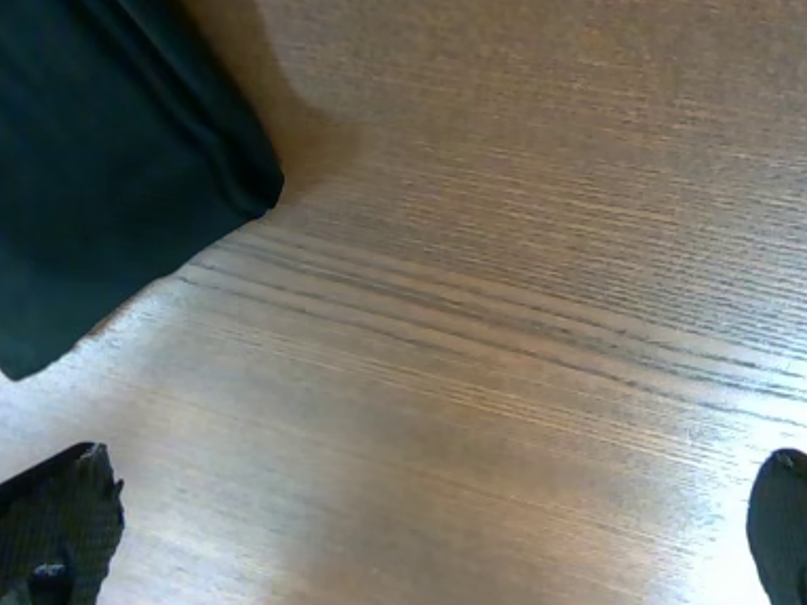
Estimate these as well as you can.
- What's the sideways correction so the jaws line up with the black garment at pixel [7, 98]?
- Left by 18 centimetres.
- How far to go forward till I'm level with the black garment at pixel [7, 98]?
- 21 centimetres.
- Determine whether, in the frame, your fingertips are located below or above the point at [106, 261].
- Below.
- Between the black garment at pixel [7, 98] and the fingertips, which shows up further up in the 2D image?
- The black garment at pixel [7, 98].
